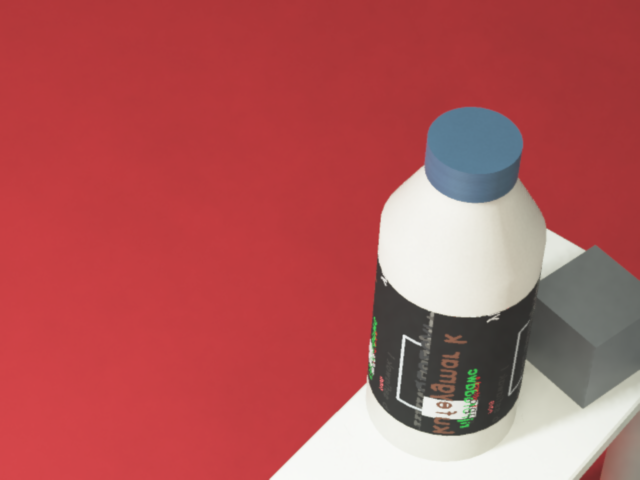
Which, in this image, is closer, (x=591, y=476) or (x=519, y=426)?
(x=519, y=426)

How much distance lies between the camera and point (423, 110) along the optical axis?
113.9cm

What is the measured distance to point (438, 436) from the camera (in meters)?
0.70

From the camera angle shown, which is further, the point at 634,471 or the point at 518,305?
the point at 634,471

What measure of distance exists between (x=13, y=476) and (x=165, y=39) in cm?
31.6

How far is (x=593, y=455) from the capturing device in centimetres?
72.0

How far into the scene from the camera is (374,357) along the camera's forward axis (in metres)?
0.70

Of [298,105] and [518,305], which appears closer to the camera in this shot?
[518,305]

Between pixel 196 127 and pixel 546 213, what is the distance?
199 millimetres

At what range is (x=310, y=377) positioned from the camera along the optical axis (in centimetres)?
100.6

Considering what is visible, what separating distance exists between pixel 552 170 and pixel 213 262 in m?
0.20

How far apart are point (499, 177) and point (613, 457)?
20.3 cm

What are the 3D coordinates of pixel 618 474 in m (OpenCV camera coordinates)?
(0.117, 0.092, 0.797)

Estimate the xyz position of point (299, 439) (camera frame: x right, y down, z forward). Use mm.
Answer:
(-10, 96, 980)

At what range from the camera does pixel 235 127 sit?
44.27 inches

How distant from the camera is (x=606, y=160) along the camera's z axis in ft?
3.67

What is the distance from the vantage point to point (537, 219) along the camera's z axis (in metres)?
0.66

